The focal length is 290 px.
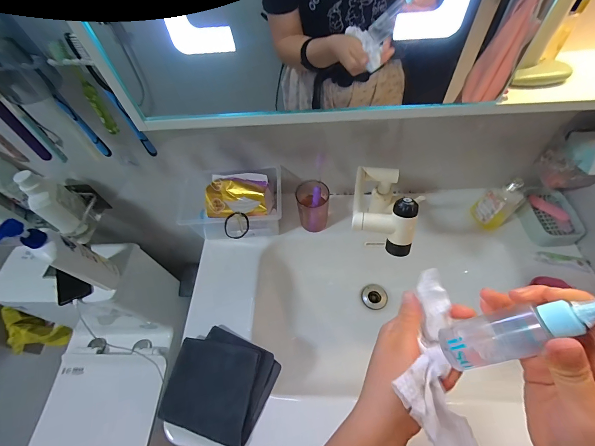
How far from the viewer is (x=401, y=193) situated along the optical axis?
2.299 feet

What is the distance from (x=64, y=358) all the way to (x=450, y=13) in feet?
4.37

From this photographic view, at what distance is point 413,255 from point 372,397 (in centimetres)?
49.5

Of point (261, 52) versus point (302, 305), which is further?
point (261, 52)

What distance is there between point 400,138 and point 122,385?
122.2 centimetres

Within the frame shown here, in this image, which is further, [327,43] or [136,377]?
[136,377]

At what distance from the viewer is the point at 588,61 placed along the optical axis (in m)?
0.40

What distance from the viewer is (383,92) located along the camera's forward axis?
87.2cm

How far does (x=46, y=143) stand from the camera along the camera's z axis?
47.4 centimetres

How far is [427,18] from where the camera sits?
0.28 meters

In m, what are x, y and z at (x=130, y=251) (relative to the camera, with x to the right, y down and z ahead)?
(-0.451, 0.077, 0.780)

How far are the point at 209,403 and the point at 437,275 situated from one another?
436mm

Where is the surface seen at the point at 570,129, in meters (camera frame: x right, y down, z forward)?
(0.501, -0.171, 0.527)

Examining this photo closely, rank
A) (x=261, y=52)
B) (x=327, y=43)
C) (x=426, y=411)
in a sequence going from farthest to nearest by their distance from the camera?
(x=261, y=52) > (x=327, y=43) > (x=426, y=411)

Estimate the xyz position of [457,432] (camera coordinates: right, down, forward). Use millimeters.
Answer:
(130, 170, 233)

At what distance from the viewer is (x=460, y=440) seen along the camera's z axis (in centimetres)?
23.1

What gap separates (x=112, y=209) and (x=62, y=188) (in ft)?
0.46

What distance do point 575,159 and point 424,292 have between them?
487 mm

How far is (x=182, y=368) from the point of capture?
51.4 centimetres

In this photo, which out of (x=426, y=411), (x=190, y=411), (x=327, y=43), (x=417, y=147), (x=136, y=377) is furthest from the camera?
(x=136, y=377)

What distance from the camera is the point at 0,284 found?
773 mm

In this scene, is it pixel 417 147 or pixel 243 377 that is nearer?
pixel 243 377

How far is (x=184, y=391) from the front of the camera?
0.50 metres
